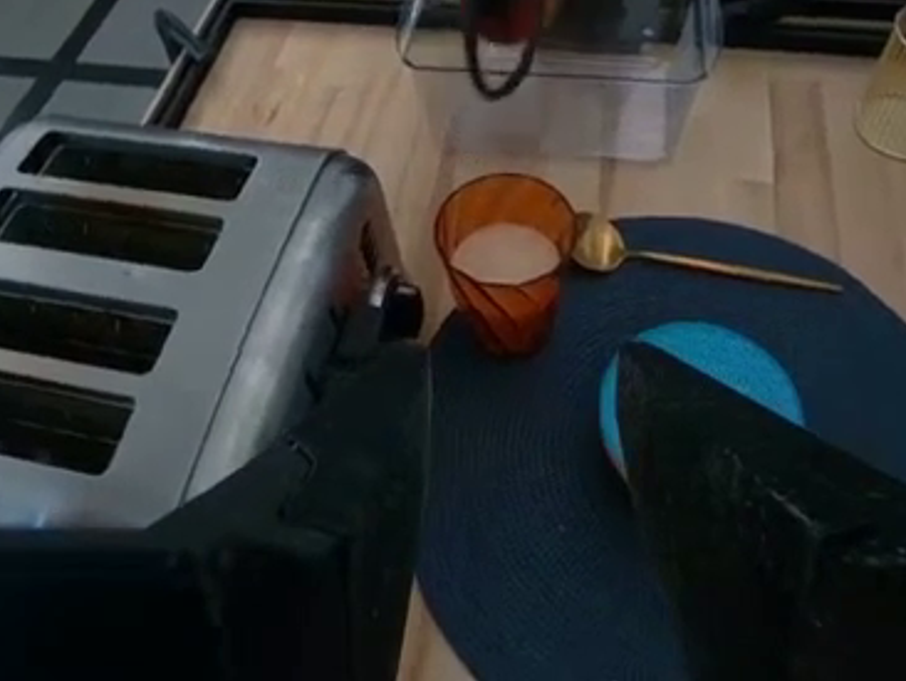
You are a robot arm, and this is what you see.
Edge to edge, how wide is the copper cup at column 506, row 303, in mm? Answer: 75 millimetres
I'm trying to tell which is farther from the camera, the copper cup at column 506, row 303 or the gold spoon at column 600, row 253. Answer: the gold spoon
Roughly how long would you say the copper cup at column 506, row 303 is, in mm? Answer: 123 millimetres
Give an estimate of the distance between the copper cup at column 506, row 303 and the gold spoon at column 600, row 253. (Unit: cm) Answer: 14 centimetres
